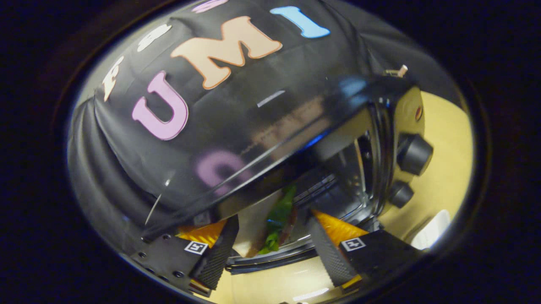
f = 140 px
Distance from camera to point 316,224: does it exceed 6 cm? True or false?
True
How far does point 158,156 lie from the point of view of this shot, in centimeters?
49.5 cm
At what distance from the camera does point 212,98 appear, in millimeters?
433 mm
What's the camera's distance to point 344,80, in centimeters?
47.7 cm
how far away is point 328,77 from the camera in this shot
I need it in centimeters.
46.2 cm
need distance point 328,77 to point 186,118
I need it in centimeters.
61.9 cm
